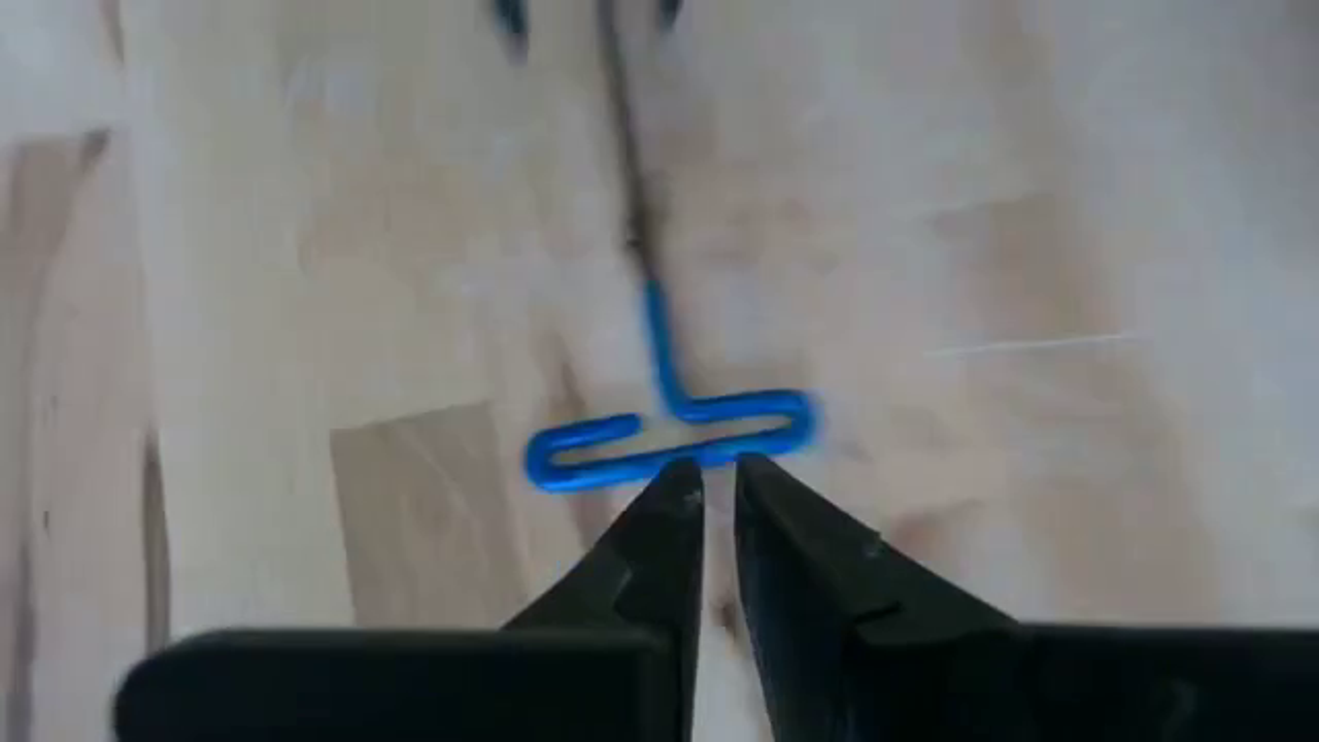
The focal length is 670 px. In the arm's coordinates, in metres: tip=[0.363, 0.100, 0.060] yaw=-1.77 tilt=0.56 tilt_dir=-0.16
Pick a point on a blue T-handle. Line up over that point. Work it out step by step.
Blue T-handle: pixel (775, 402)
Spot straight below the gripper: (702, 491)
Gap right in the picture ≈ 0.020 m
Gap up in the picture ≈ 0.023 m
Picture right, in the arm's axes = (cos(yaw), sin(yaw)) = (cos(-1.77), sin(-1.77)) = (-0.198, -0.980)
Picture up, in the arm's axes = (-sin(yaw), cos(yaw)) = (0.980, -0.198)
Move = gap right · picture right + gap up · picture up = 0.020 · (-0.198, -0.980) + 0.023 · (0.980, -0.198) = (0.019, -0.024) m
New position = tip + move = (0.363, 0.100) + (0.019, -0.024) = (0.382, 0.076) m
Distance to move = √(0.019² + (-0.024)²) = 0.031 m
Lined up before the move (within 0.02 m)? 0.031 ≥ 0.02, so no
